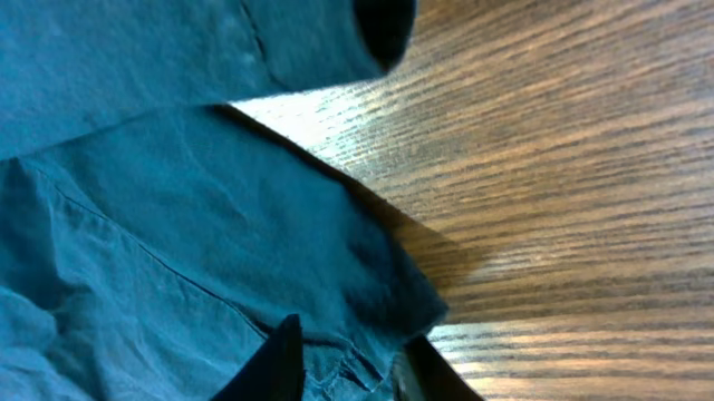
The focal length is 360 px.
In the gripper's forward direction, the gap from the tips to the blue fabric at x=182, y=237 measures 0.03 meters.
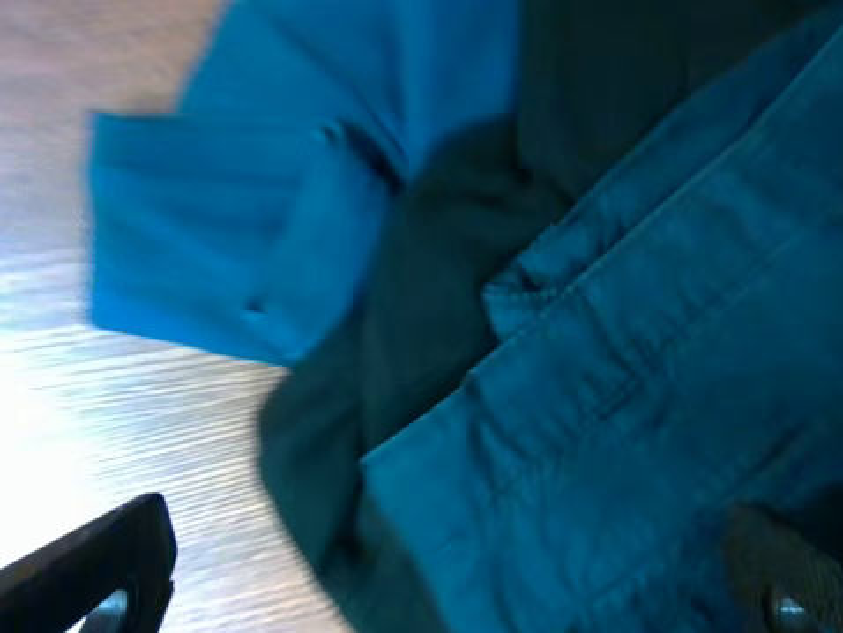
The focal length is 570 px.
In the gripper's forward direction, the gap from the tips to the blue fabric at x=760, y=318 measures 0.11 meters.
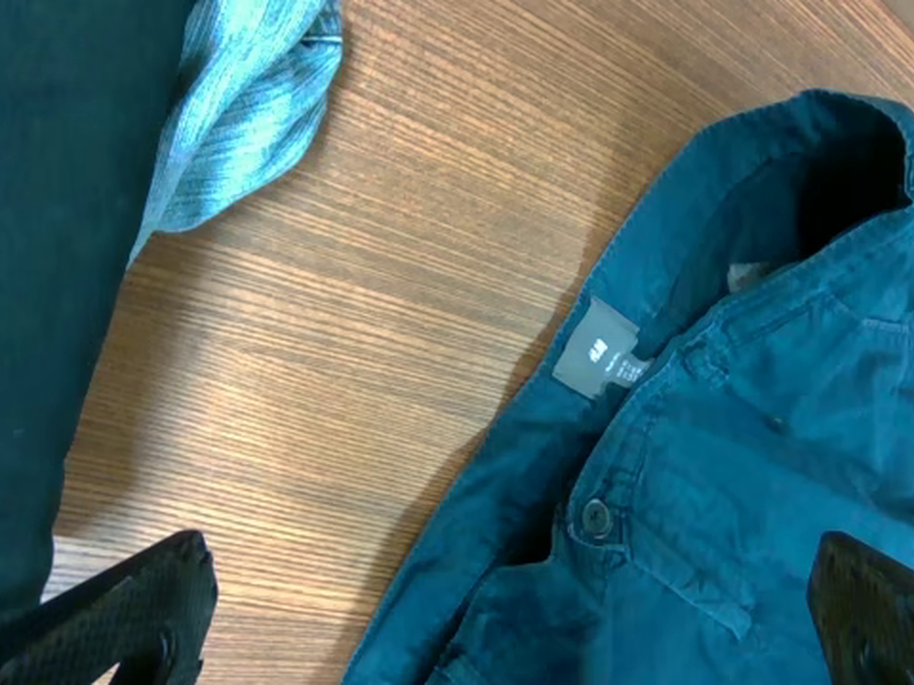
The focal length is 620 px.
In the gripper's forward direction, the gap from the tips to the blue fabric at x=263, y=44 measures 0.12 meters.
